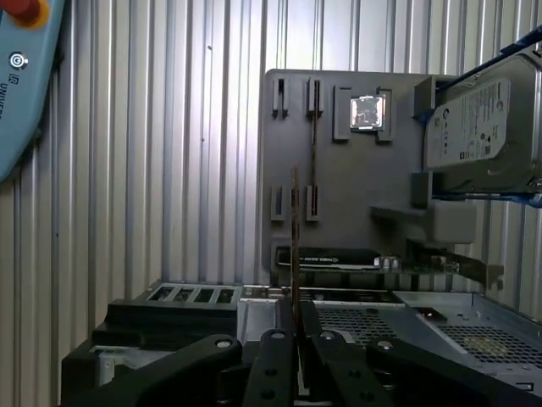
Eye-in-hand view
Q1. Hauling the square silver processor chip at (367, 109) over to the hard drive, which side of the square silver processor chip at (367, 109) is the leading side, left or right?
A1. right

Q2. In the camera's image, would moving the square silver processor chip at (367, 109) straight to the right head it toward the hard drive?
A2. yes

